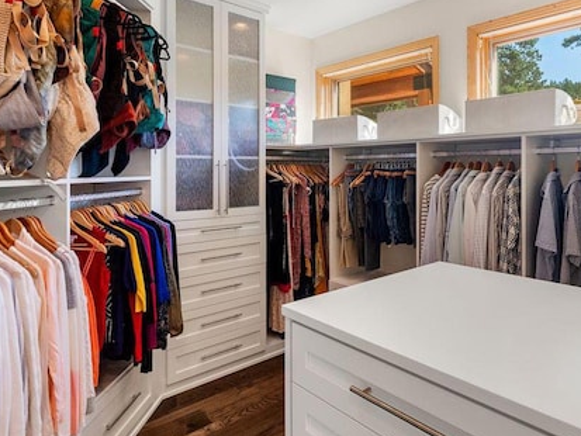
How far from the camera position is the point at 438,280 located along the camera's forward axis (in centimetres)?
124

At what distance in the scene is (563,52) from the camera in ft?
7.09

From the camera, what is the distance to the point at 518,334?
827 mm

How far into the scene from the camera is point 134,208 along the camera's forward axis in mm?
2152

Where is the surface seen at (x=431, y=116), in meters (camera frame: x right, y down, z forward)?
(0.84, -0.61, 2.27)

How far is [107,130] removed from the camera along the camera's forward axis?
1.69 meters

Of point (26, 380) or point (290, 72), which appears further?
point (290, 72)

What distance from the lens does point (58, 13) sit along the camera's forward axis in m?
1.29

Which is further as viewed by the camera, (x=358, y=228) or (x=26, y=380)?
(x=358, y=228)

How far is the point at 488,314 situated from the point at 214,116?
2.09 m

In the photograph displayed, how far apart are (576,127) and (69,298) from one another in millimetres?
2101

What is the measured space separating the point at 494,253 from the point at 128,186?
2064mm

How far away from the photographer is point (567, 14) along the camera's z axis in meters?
2.07

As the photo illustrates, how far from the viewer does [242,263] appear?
272 centimetres

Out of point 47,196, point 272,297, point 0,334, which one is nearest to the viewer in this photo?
point 0,334

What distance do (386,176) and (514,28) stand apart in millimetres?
1179

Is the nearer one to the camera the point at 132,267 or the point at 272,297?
the point at 132,267

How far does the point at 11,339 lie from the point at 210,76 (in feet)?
6.28

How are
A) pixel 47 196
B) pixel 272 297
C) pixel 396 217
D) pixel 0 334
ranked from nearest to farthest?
pixel 0 334
pixel 47 196
pixel 396 217
pixel 272 297

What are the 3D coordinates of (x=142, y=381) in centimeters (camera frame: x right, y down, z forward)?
(-81, 90, 226)

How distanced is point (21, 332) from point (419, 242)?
1971 mm

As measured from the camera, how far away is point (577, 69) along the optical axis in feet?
6.95

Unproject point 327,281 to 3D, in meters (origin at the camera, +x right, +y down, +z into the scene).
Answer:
(0.29, 0.49, 3.06)
